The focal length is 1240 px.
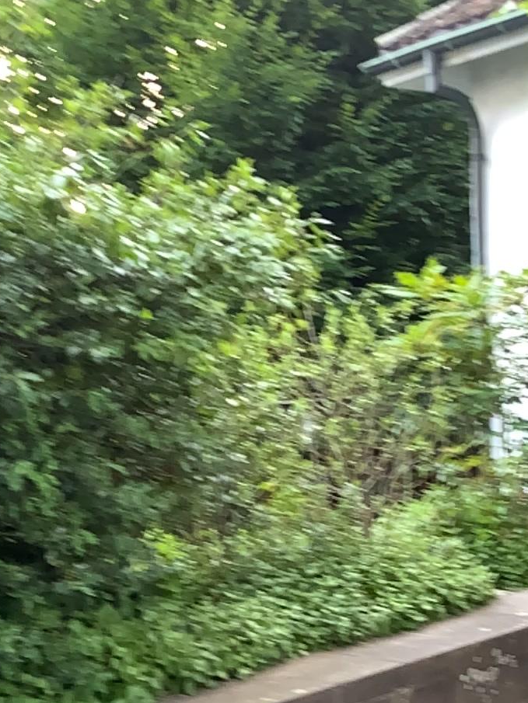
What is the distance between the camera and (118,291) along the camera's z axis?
388 cm

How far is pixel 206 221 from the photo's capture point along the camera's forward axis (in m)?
3.95

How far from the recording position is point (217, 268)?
4.07 metres

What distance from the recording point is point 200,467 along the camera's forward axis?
4296 millimetres

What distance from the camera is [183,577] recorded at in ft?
14.3

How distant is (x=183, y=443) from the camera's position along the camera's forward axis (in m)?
4.17

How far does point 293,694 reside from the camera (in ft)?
14.0

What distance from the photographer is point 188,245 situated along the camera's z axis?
13.0 ft

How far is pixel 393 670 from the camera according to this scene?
4.60 metres
